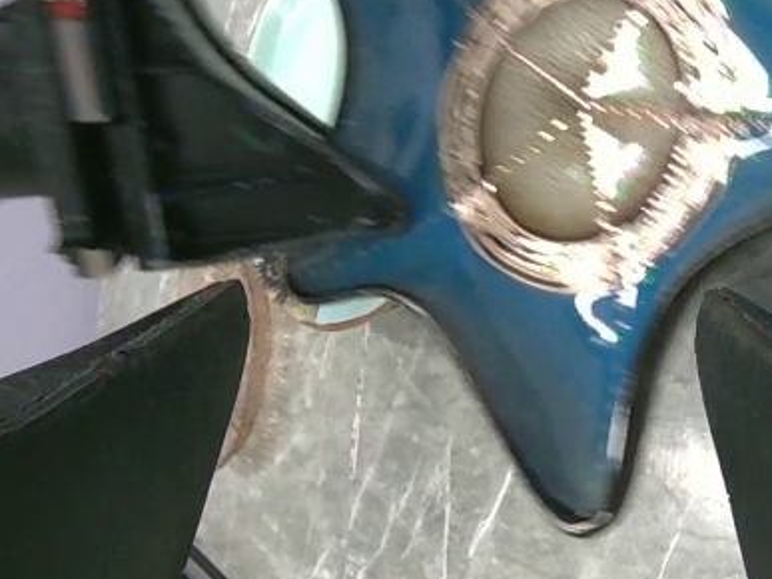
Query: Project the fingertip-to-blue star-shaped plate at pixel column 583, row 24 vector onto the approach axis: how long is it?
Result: 11.5 cm
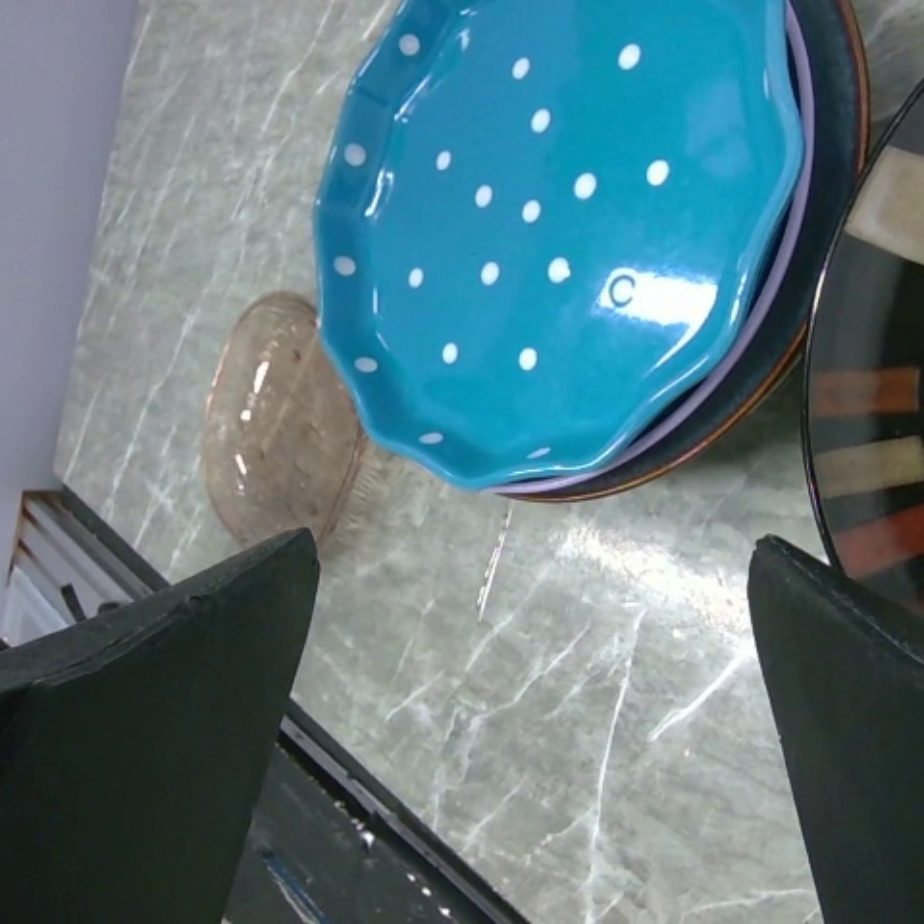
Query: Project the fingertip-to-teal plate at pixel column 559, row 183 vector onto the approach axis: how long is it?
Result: 15.1 cm
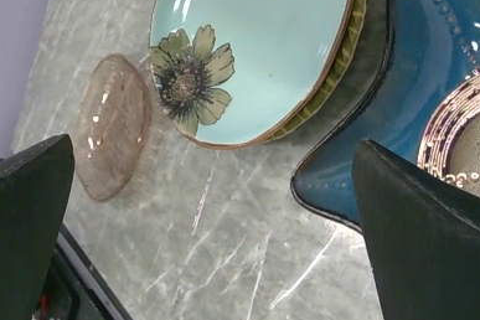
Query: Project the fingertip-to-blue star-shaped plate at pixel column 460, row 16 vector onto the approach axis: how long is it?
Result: 9.7 cm
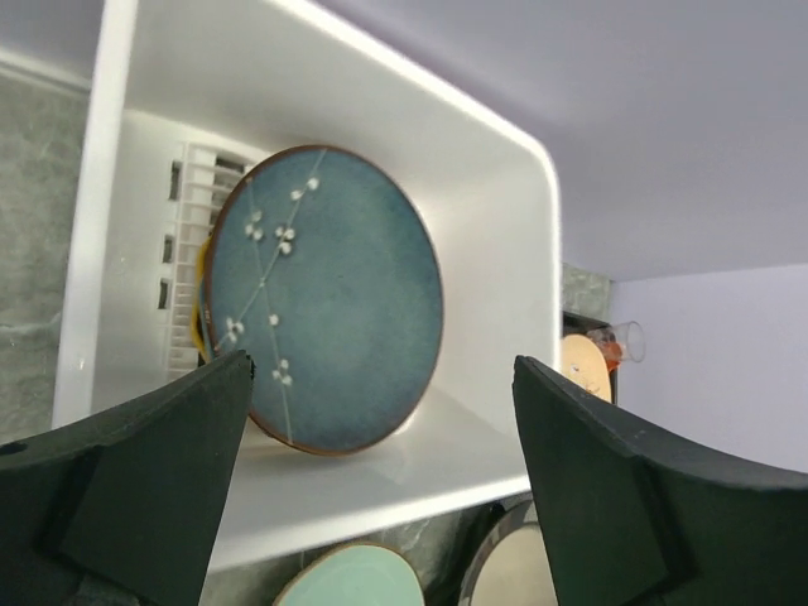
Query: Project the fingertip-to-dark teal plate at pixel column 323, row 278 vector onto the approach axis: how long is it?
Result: 16.2 cm
